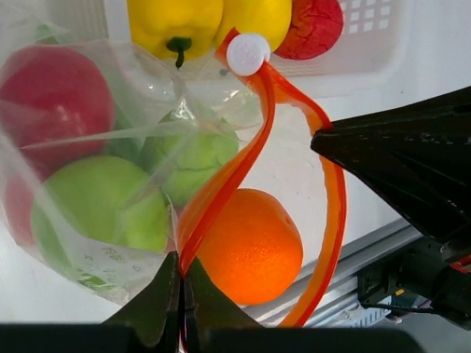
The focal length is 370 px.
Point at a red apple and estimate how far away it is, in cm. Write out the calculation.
Position in the image: (52, 97)
Opposite edges: (32, 46), (73, 160)
Size in pixels = √((73 − 32)² + (160 − 46)²) = 121 px
Actual size ≈ 6.8 cm
Distance from the camera = focal length × actual size ÷ size in pixels = 370 × 6.8 ÷ 121 = 20.8 cm
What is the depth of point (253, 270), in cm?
22.6
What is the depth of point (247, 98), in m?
0.269
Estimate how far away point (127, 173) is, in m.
0.211
